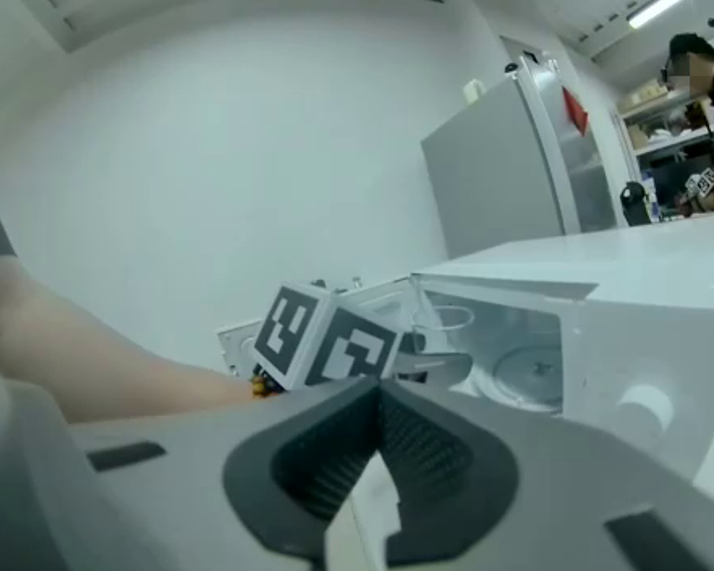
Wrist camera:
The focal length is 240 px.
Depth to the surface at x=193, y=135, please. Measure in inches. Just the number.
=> 32.6
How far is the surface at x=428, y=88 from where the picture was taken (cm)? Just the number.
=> 100.0
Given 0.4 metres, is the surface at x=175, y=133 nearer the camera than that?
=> No
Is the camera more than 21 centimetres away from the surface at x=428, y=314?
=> Yes
